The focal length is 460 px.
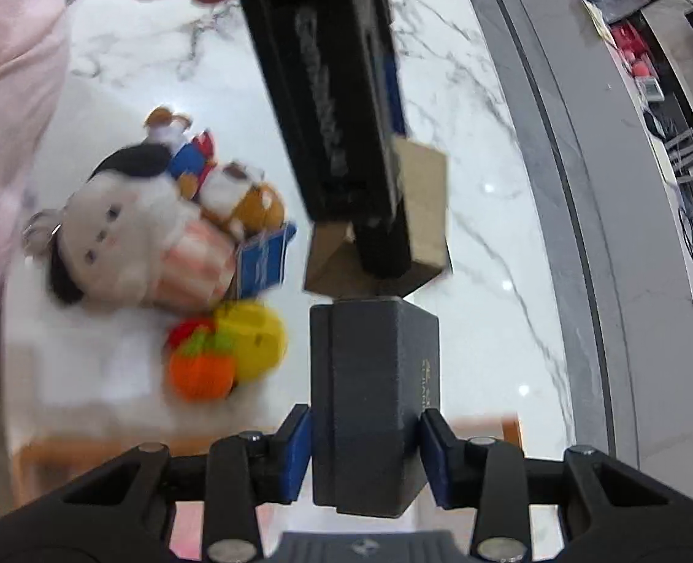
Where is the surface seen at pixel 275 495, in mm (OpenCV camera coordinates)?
(-16, 45, 89)

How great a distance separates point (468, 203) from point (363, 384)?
1.351ft

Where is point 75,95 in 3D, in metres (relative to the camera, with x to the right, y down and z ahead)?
(-0.213, -0.147, 0.292)

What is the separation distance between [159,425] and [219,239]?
12.7cm

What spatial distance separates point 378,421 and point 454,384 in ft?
1.027

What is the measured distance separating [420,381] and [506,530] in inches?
3.19

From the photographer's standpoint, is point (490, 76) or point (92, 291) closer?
point (92, 291)

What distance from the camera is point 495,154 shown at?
1.815 feet

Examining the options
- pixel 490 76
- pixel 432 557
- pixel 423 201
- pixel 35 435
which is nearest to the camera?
pixel 432 557

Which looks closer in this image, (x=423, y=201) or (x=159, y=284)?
(x=423, y=201)

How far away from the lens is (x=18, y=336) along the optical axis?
237mm

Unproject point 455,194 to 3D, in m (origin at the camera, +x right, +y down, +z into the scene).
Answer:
(0.118, -0.096, 0.485)

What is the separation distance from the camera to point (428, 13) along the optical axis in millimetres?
573

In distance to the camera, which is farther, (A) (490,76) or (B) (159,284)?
(A) (490,76)

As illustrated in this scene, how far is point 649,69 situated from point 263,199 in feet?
6.582

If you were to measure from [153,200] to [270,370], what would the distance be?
13.2 cm

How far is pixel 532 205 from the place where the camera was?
0.568 meters

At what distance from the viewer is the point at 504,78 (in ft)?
4.806

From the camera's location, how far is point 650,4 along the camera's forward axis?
56.75 inches

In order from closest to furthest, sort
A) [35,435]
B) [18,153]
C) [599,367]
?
1. [35,435]
2. [18,153]
3. [599,367]

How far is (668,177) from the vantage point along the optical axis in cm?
134.9

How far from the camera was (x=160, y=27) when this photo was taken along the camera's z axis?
346 millimetres

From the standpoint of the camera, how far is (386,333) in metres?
0.123
